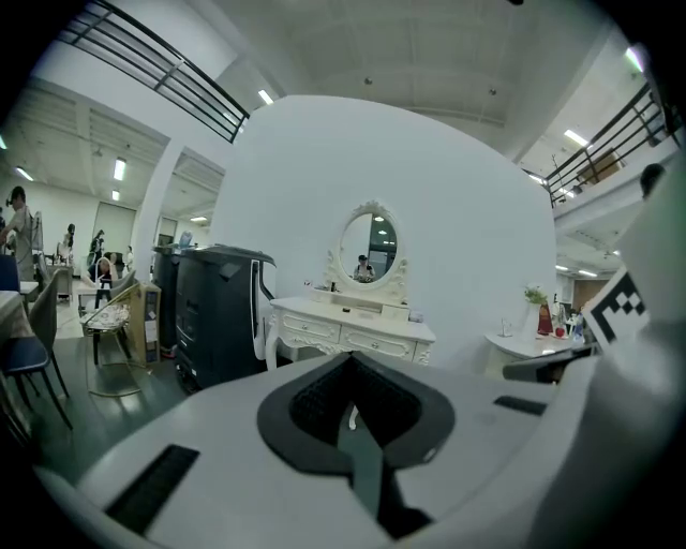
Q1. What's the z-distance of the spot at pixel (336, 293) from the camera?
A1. It's roughly 1.195 meters from the lens.

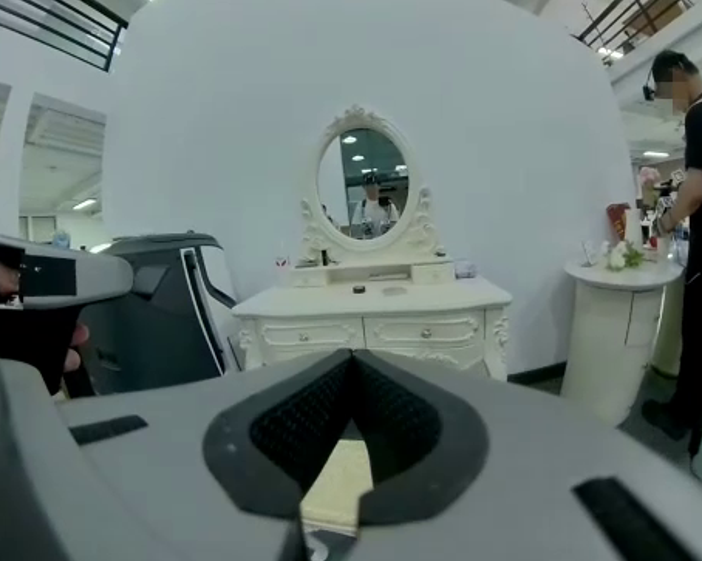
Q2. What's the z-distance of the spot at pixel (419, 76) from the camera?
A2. It's roughly 0.849 meters from the lens.

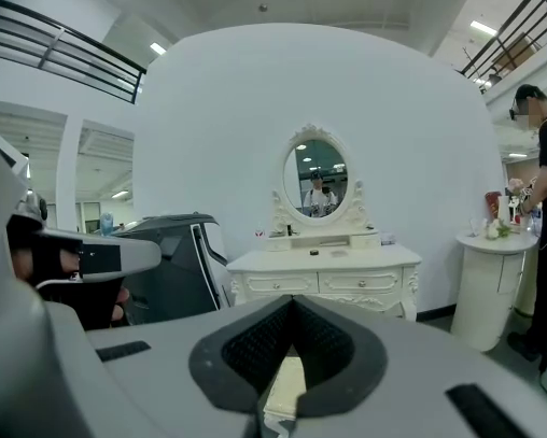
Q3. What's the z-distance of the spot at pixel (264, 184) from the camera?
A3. It's roughly 1.120 meters from the lens.

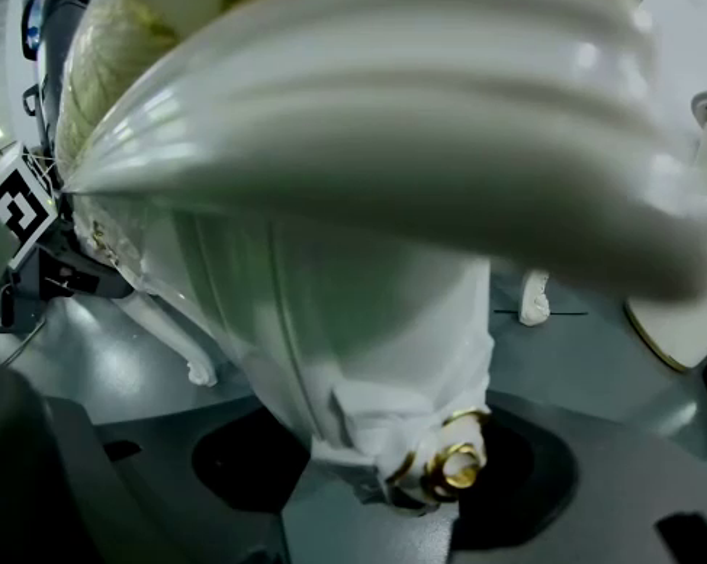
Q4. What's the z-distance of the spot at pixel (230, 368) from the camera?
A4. It's roughly 0.399 meters from the lens.

